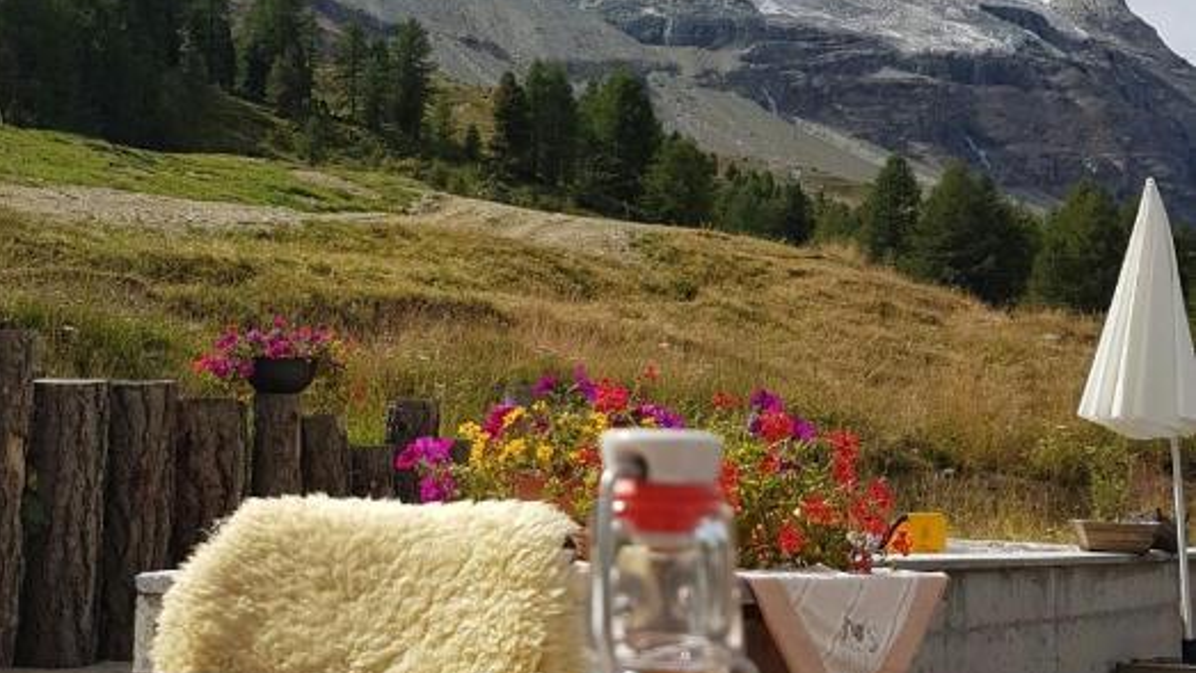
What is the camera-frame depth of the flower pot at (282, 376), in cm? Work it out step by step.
Edge pixels: (248, 376), (315, 377)
Physical size across the view ≈ 24.3 cm
Size in pixels = √((315 - 248)² + (377 - 376)²) = 67 px
Focal length ≈ 1510 px
Depth = focal length · physical size / size in pixels = 1510 · 24.3 / 67 = 547.7 cm
